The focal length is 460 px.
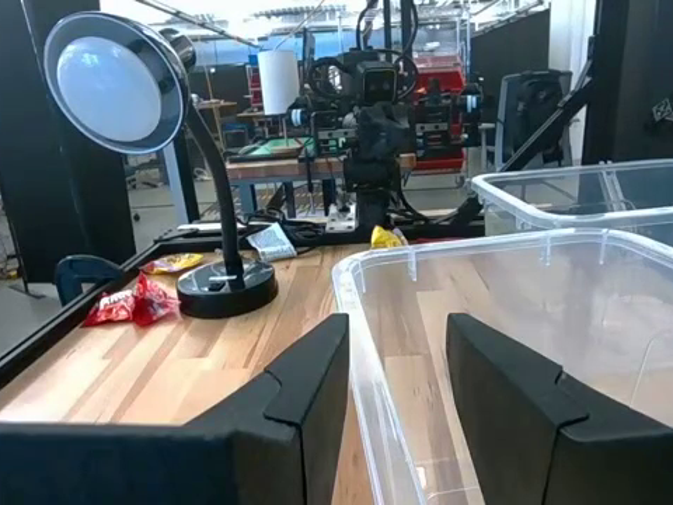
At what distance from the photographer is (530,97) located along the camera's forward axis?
290.8 centimetres

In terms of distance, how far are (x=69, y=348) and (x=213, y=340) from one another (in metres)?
0.16

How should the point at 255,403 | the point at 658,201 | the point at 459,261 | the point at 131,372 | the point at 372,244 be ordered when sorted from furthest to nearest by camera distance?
the point at 372,244
the point at 658,201
the point at 131,372
the point at 459,261
the point at 255,403

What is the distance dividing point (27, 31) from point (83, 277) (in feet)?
8.17

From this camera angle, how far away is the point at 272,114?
1.91 meters

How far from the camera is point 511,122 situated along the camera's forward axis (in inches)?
119.49

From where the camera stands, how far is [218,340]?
1.619 feet

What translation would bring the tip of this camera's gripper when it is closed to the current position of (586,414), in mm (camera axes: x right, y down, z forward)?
(17, 2, -50)

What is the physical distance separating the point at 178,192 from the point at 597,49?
306.4cm

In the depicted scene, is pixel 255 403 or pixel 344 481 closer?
pixel 255 403

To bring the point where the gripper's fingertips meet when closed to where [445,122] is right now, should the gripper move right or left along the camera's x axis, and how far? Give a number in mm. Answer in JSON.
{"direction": "right", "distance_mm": 126}

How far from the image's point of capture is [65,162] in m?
2.67

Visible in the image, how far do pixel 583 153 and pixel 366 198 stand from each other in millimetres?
356

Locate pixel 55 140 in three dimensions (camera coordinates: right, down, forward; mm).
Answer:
(-1576, -626, 2631)

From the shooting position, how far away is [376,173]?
28.18 inches

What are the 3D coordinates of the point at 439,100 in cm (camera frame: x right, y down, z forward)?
(13.5, -19.9, 58.7)

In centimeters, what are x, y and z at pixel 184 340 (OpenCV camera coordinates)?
(-16.4, 9.5, 50.0)

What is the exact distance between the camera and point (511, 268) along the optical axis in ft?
0.84

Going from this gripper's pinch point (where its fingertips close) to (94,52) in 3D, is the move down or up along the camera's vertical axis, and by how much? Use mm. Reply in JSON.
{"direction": "up", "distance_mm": 193}

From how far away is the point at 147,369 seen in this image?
17.76 inches

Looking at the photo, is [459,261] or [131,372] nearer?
[459,261]

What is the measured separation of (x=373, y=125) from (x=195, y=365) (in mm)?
336

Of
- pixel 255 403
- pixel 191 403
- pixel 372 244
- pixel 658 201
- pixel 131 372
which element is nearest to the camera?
pixel 255 403

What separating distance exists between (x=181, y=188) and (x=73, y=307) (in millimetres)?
2875

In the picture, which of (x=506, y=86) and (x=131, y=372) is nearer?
(x=131, y=372)

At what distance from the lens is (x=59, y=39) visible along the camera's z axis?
1.319 feet

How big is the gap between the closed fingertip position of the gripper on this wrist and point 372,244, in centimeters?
59.1
